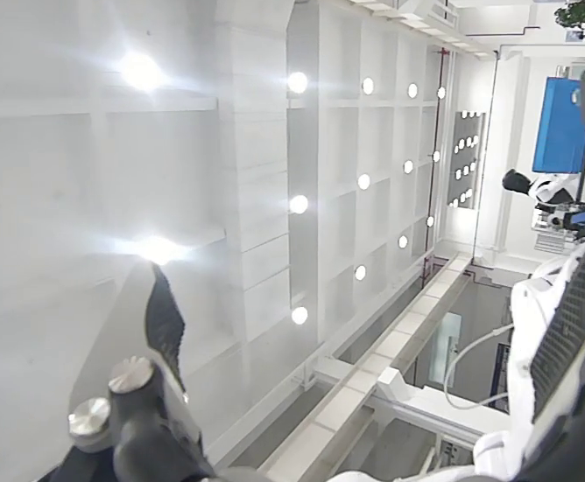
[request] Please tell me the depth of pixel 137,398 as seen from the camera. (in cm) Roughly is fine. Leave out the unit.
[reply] 9
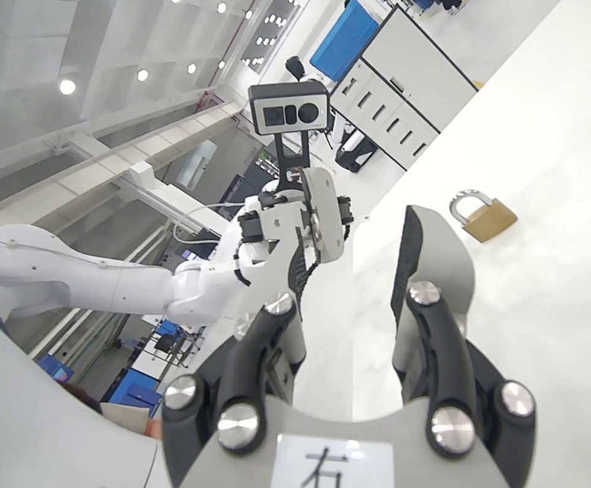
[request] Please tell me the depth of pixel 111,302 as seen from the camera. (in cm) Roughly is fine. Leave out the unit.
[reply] 52
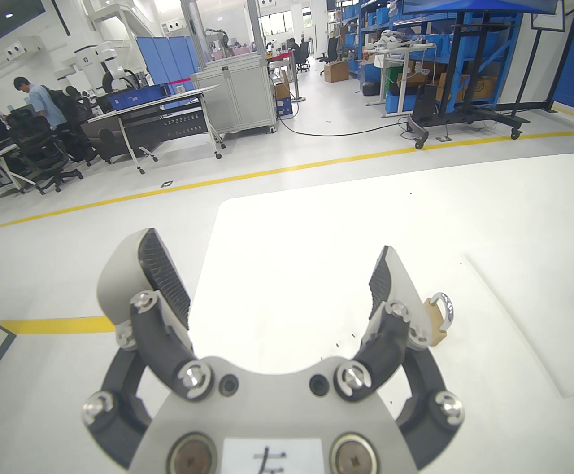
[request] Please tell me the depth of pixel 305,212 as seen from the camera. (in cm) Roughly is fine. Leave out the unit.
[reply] 44
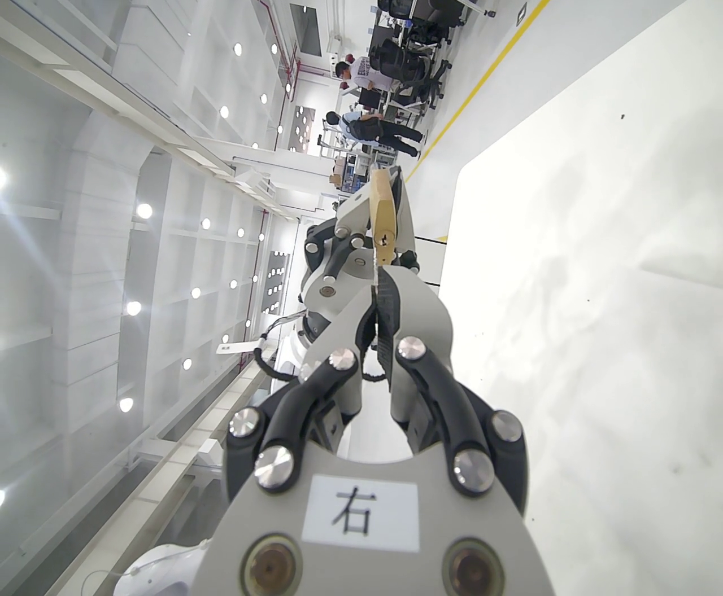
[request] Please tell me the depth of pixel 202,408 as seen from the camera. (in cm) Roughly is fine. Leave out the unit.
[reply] 604
